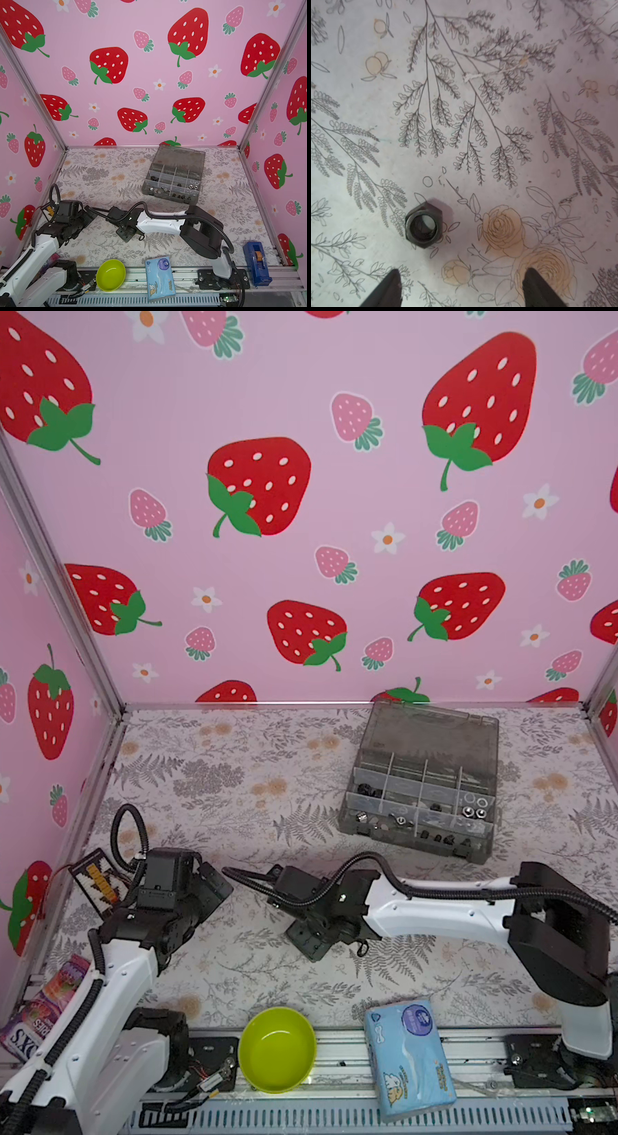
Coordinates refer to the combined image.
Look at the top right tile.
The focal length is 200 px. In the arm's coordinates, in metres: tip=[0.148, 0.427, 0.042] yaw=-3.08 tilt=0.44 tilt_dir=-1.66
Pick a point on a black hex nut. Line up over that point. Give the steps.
Black hex nut: at (424, 225)
Going straight down, the gripper lands at: (457, 253)
Offset right in the picture ≈ -0.020 m
Offset up in the picture ≈ 0.017 m
Picture right, in the arm's axes = (cos(yaw), sin(yaw)) = (cos(-3.08), sin(-3.08)) = (-0.998, -0.062)
Picture up, in the arm's axes = (-sin(yaw), cos(yaw)) = (0.062, -0.998)
Move = offset right · picture right + offset up · picture up = -0.020 · (-0.998, -0.062) + 0.017 · (0.062, -0.998) = (0.021, -0.016) m
New position = tip + move = (0.148, 0.427) + (0.021, -0.016) = (0.169, 0.411) m
Distance to move = √(0.021² + (-0.016)²) = 0.026 m
Already lined up (within 0.02 m)? 0.026 ≥ 0.02, so no
